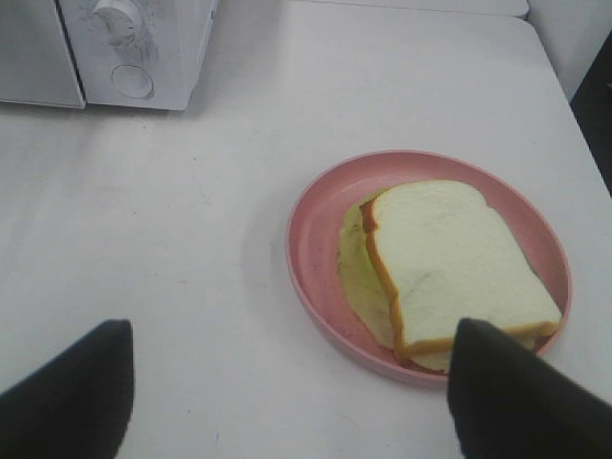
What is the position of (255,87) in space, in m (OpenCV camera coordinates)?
(-0.053, -0.149, 0.569)

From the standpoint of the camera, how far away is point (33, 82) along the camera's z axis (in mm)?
492

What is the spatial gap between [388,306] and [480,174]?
0.16 meters

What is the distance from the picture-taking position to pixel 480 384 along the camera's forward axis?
0.11m

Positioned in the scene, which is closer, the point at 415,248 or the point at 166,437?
the point at 166,437

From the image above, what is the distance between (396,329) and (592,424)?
282 mm

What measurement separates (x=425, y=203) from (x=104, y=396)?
340 mm

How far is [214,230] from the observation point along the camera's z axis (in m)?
0.45

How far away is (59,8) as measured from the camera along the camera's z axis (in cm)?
43.3

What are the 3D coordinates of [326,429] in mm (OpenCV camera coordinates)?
(13, 127, 353)

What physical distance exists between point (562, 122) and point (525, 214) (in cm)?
18.0

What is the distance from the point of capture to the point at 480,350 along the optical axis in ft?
0.35

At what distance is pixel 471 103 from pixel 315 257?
0.27m

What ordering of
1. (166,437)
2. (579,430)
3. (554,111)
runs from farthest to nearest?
(554,111)
(166,437)
(579,430)

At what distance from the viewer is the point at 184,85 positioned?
1.609 ft

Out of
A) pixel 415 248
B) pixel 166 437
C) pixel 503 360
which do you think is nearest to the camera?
pixel 503 360

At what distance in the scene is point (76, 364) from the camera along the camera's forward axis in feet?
0.31

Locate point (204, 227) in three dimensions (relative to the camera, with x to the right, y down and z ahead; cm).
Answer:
(-8.3, -0.1, 44.7)

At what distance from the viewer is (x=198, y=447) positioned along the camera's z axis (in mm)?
340

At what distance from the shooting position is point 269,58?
0.60 meters

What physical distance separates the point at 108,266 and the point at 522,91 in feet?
1.51

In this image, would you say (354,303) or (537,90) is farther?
(537,90)

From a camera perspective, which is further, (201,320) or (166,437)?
(201,320)
